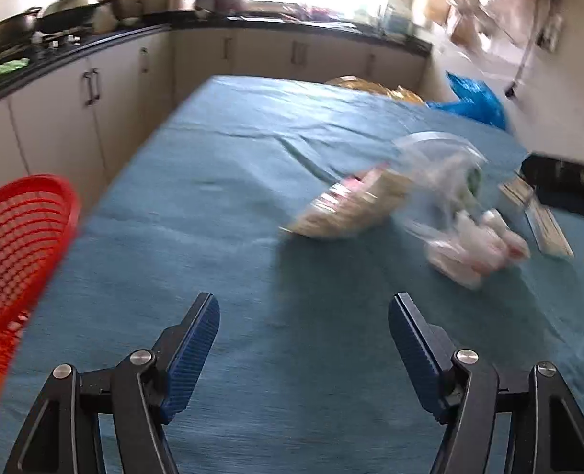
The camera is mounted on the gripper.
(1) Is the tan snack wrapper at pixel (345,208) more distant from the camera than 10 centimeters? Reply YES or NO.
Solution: YES
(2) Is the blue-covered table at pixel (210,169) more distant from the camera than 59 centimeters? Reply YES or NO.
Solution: NO
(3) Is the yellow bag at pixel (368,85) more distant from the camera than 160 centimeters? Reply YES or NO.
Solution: NO
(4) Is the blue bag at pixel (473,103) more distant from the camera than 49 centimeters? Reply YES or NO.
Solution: YES
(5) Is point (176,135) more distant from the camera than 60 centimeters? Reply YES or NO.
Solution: NO
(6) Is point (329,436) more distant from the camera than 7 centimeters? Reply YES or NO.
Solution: YES
